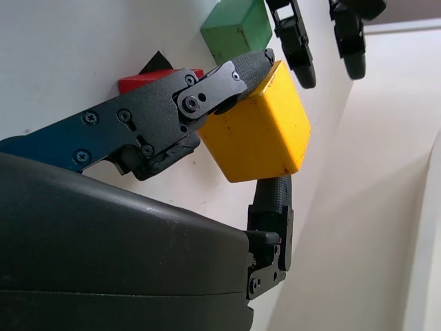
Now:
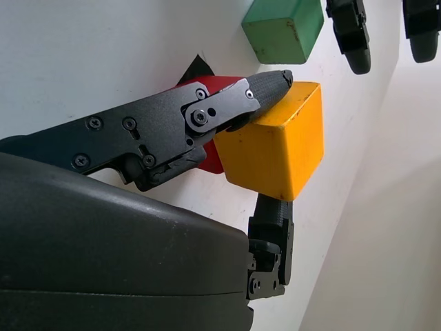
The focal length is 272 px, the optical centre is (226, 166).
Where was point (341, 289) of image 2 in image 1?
[302, 293]
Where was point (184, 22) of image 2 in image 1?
[146, 21]
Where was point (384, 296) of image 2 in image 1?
[342, 297]
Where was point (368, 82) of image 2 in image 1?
[324, 97]
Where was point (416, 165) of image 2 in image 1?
[369, 176]
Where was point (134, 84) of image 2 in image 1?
[98, 68]
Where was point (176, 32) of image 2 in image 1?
[139, 29]
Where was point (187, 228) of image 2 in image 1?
on the gripper
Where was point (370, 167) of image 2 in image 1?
[329, 177]
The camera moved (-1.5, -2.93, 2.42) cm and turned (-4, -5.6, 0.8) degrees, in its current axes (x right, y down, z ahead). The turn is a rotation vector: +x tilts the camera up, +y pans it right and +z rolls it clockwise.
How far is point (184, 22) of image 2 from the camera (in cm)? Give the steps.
In image 1: (146, 21)
Lens distortion: small
Without the rotation = (146, 21) rotated by (4, 5.6, -0.8) degrees = (169, 1)
Shift in y = 1 − 22 = -21 px
Pixels from centre = 1 − 166 = -165 px
Depth = (focal length × move down − pixels from centre × move ahead) / shift = (272 × (-2.93) − (-165) × 2.42) / (-21) = (-796.96 − (-399.3)) / (-21) = -397.66 / (-21) = 18.9 cm
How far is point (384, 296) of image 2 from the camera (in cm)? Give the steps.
In image 1: (342, 297)
Lens distortion: small
Without the rotation = (342, 297) rotated by (4, 5.6, -0.8) degrees = (372, 278)
Shift in y = 278 − 296 = -18 px
Pixels from centre = 278 − 166 = 112 px
Depth = (focal length × move down − pixels from centre × move ahead) / shift = (272 × (-2.93) − 112 × 2.42) / (-18) = (-796.96 − 271.04) / (-18) = -1068 / (-18) = 59.3 cm
